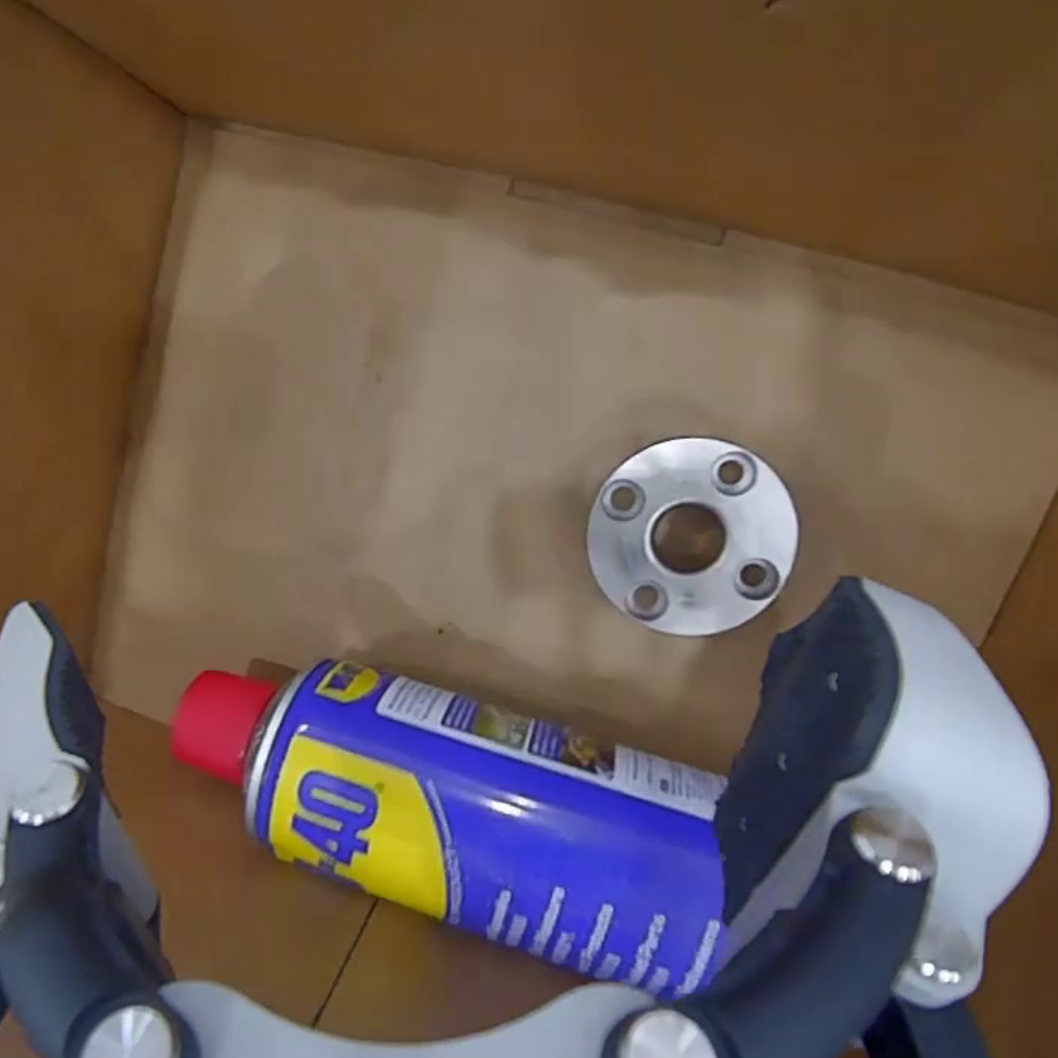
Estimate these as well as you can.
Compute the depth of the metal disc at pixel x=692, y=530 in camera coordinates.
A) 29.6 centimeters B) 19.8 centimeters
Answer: B) 19.8 centimeters
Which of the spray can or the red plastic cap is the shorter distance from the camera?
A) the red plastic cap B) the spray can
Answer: B) the spray can
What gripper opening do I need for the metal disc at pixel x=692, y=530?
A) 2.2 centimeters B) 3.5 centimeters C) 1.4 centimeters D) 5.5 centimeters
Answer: D) 5.5 centimeters
